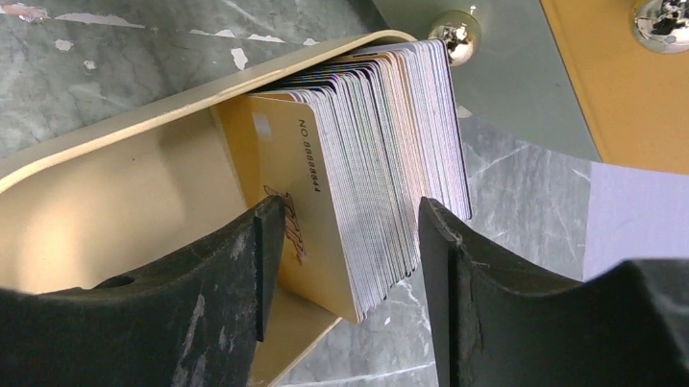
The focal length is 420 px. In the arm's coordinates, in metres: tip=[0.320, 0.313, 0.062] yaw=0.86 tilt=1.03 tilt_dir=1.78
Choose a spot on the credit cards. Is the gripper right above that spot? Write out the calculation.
Credit cards: at (375, 185)
Where the gripper would land: (350, 206)
Offset right in the image ≈ 0.007 m
Offset up in the image ≈ 0.007 m
Image right, in the arm's axes = (cos(yaw), sin(yaw)) = (cos(0.86), sin(0.86)) = (0.652, 0.758)
Image up, in the arm's axes = (-sin(yaw), cos(yaw)) = (-0.758, 0.652)
Move = offset right * image right + offset up * image up = 0.007 * (0.652, 0.758) + 0.007 * (-0.758, 0.652) = (-0.001, 0.010) m
New position = tip + move = (0.320, 0.313) + (-0.001, 0.010) = (0.319, 0.323) m
Length of the move = sqrt((-0.001)^2 + 0.010^2) = 0.010 m
Lined up (within 0.02 m)? 0.010 < 0.02, so yes
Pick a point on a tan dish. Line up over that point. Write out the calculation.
Tan dish: at (96, 205)
Where the gripper would land: (350, 206)
Offset right in the image ≈ -0.068 m
Offset up in the image ≈ 0.004 m
Image right, in the arm's axes = (cos(yaw), sin(yaw)) = (cos(0.86), sin(0.86)) = (0.652, 0.758)
Image up, in the arm's axes = (-sin(yaw), cos(yaw)) = (-0.758, 0.652)
Move = offset right * image right + offset up * image up = -0.068 * (0.652, 0.758) + 0.004 * (-0.758, 0.652) = (-0.047, -0.049) m
New position = tip + move = (0.320, 0.313) + (-0.047, -0.049) = (0.273, 0.264) m
Length of the move = sqrt((-0.047)^2 + (-0.049)^2) = 0.068 m
Lined up before moving (within 0.02 m)? 0.068 >= 0.02, so no
